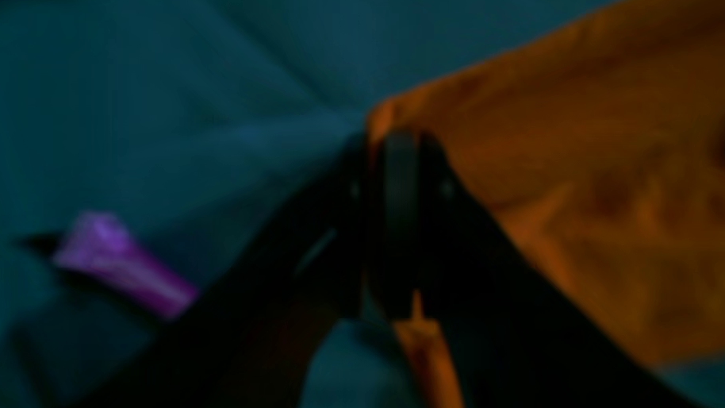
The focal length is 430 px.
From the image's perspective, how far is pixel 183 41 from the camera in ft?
0.567

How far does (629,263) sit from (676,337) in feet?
0.131

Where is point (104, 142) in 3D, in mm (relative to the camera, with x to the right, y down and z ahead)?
(-104, -25, 181)

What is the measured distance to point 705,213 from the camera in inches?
6.38

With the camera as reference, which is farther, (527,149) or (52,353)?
(52,353)

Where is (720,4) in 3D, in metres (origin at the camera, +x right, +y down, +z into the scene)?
(0.129, -0.072, 0.145)

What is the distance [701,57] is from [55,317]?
11.02 inches

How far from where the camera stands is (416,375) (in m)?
0.189

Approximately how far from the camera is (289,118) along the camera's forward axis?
0.175 metres

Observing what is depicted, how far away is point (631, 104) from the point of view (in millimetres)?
154

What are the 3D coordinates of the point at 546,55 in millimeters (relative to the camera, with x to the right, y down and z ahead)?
(69, -55, 156)

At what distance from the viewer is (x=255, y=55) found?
6.76 inches

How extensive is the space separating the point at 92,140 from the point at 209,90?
5.2cm

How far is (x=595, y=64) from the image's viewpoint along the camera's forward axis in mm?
155

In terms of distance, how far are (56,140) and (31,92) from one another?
0.069ft

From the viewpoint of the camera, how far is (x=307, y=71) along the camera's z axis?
0.171 m

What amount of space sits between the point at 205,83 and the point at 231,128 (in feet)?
0.065

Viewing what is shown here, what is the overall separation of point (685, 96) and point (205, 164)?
0.187 m

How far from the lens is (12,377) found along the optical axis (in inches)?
7.50
